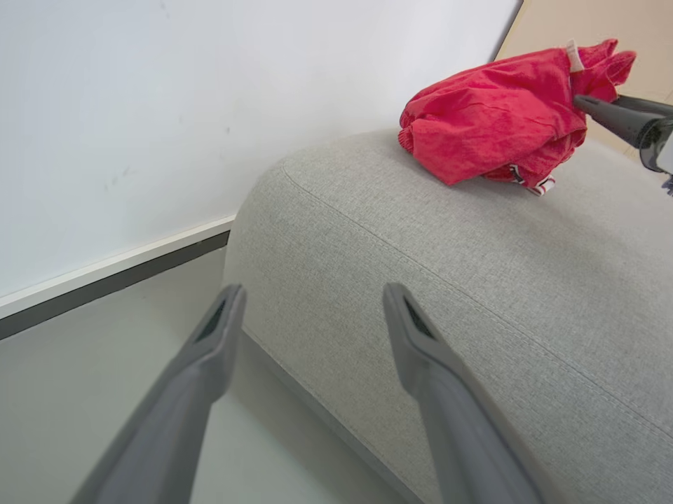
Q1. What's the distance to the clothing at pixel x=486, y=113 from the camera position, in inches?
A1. Approximately 14.4 in.

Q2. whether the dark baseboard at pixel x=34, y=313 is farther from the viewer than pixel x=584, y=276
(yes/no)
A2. Yes

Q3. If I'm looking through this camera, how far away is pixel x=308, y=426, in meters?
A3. Around 0.492 m.

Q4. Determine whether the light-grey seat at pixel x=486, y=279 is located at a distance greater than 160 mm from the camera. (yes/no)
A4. Yes

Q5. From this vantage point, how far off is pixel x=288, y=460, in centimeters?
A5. It's about 44.5 cm away.

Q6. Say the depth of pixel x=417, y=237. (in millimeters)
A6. Maybe 333 mm.

